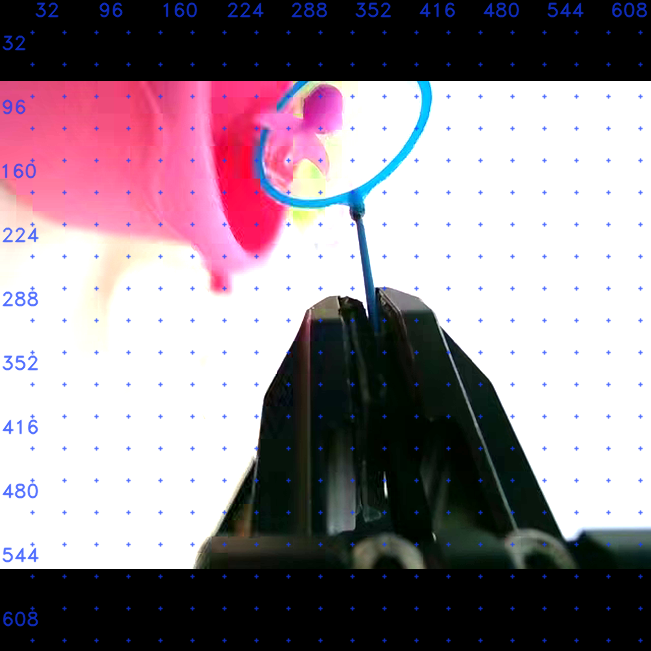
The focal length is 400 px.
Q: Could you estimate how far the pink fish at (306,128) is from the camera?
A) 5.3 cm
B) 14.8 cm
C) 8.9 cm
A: B
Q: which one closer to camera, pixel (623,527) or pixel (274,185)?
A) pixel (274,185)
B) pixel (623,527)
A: B
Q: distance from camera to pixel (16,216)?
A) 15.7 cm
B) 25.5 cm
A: A
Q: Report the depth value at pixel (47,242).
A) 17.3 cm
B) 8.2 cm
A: A
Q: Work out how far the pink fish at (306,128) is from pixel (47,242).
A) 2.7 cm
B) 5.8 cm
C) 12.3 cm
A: C
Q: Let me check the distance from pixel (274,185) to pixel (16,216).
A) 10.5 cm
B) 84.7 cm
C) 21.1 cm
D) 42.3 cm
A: A
